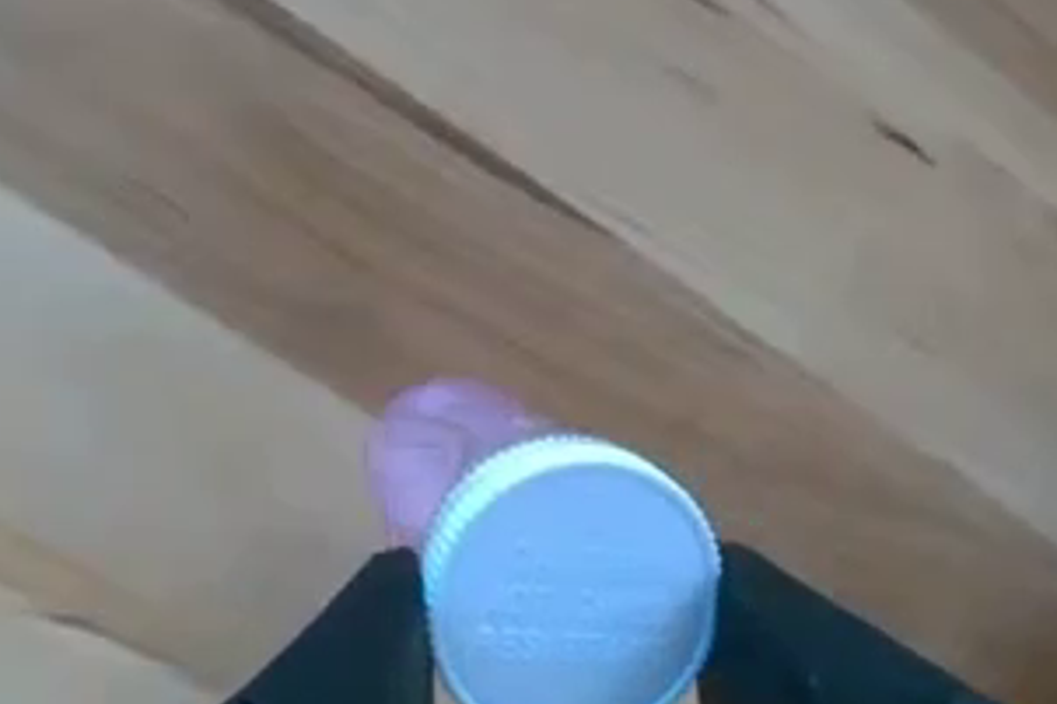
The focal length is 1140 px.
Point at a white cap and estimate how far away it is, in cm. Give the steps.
Location: (568, 544)
Opposite edges: (428, 591), (715, 591)
Size in pixels = 715 - 428 = 287 px
Physical size ~ 2.4 cm
Depth = focal length * physical size / size in pixels = 1140 * 2.4 / 287 = 9.5 cm
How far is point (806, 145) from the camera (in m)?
0.177
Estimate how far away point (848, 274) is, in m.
0.182
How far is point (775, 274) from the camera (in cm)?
18.0
